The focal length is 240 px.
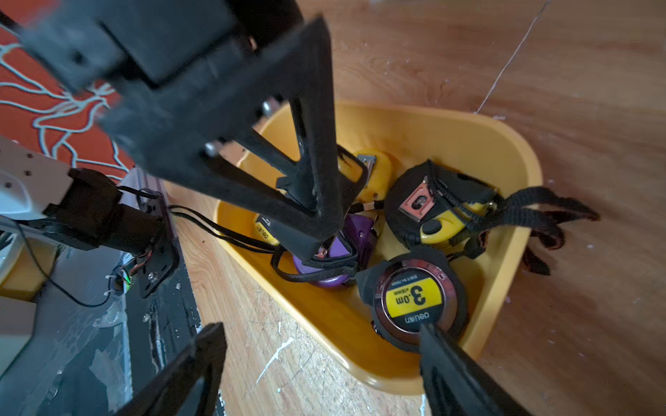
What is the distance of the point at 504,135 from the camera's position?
14.3 cm

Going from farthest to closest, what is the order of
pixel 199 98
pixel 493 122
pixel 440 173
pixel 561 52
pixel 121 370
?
pixel 121 370, pixel 561 52, pixel 440 173, pixel 493 122, pixel 199 98

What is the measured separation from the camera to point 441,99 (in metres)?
0.252

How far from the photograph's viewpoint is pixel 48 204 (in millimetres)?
260

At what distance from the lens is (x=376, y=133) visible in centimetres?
22.6

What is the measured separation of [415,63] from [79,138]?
2.279 feet

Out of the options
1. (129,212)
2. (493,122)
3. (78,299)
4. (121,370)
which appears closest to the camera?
(493,122)

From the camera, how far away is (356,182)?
134mm

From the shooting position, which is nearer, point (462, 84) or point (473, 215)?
point (473, 215)

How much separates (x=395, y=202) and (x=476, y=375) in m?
0.130

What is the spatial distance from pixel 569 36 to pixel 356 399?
1.111 ft

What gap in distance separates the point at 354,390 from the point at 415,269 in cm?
10.1

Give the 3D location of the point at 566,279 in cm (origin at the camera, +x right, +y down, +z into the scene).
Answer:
(14.6, 4.2, 15.5)

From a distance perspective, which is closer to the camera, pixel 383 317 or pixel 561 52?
pixel 383 317

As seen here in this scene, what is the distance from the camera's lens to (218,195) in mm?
87

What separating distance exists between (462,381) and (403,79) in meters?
0.294

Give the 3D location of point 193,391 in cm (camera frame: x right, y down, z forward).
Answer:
(-4.5, 5.5, 7.6)

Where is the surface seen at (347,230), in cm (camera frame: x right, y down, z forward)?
(1.1, 1.6, 19.7)

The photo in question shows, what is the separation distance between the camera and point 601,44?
0.202m

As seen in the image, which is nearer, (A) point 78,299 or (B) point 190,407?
(B) point 190,407

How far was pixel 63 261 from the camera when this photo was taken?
0.539 metres

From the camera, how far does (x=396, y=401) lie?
0.554ft

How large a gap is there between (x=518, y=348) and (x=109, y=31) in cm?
23.2
